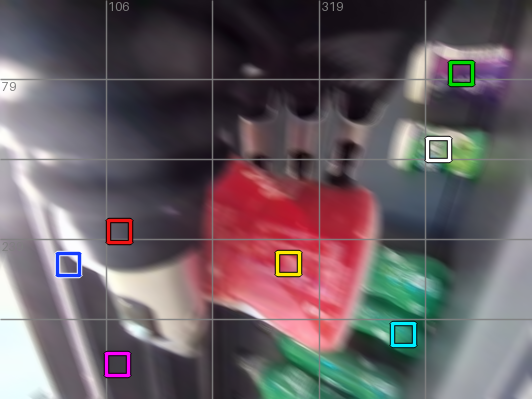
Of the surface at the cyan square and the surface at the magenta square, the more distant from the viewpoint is the surface at the magenta square.
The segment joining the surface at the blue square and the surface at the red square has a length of 32.3 cm.
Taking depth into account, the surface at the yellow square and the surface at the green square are 31.8 cm apart.
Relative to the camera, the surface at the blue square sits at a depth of 30.3 cm.
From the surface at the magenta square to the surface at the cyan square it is 42.4 cm.
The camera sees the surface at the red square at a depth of 5.5 cm.
